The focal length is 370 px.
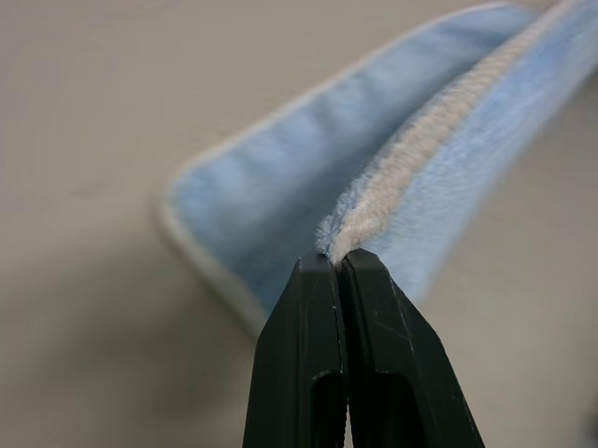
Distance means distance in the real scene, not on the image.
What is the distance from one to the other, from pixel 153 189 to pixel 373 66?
0.631ft

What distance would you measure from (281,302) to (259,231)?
11.2 centimetres

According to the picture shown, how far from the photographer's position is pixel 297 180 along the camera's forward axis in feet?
0.668

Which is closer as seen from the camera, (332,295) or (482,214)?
(332,295)

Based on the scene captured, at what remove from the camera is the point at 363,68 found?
28.2 centimetres

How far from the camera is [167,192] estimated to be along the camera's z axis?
194 millimetres

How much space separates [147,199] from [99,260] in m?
0.040

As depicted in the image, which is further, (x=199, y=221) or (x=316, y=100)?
(x=316, y=100)

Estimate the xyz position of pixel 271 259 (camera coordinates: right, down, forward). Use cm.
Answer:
(-1.3, 1.6, 17.1)

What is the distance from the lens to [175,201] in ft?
0.626

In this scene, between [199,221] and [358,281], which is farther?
[199,221]

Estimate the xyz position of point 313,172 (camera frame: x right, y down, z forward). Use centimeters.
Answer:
(0.8, -3.0, 20.8)

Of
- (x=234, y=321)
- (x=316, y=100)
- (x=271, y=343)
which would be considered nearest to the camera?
(x=271, y=343)

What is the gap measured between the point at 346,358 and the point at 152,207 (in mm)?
154

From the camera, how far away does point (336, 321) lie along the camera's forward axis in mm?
66

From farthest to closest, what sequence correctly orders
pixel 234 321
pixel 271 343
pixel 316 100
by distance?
pixel 316 100 → pixel 234 321 → pixel 271 343

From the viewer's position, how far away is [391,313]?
67 millimetres

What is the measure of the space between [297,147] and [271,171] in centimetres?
2.6

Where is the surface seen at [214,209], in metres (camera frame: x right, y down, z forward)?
(-0.043, -0.008, 0.189)

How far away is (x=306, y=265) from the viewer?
8.1 centimetres

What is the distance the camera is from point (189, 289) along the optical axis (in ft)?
0.534

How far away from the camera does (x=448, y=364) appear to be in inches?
2.41
